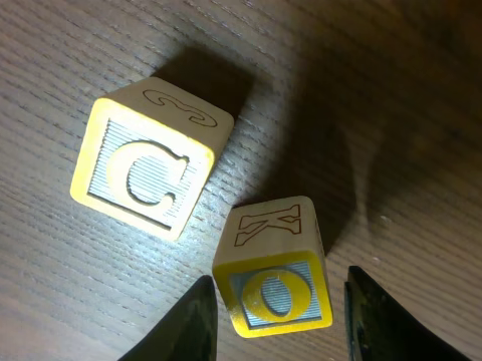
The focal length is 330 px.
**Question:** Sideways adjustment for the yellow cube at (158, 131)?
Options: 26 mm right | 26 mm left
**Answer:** 26 mm left

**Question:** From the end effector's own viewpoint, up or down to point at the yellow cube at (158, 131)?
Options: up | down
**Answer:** up

